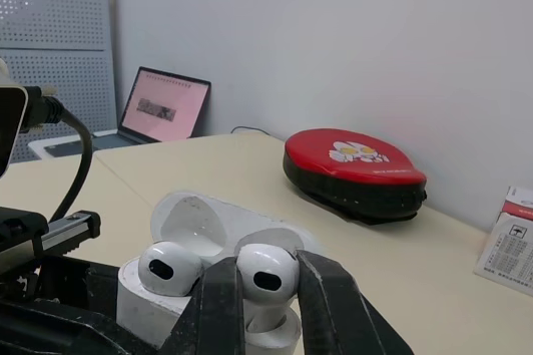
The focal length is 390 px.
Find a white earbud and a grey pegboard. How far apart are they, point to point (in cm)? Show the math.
White earbud: pixel (170, 269), depth ≈ 10.4 cm
Grey pegboard: pixel (6, 16), depth ≈ 104.8 cm
Gap across the image ≈ 84.2 cm
Depth gap = 104.8 - 10.4 = 94.4 cm
Total distance = sqrt(gap across the image^2 + depth gap^2) = sqrt(84.2^2 + 94.4^2) = 126.5 cm
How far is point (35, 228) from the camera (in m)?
0.137
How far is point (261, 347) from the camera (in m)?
0.101
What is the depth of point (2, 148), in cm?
13.2
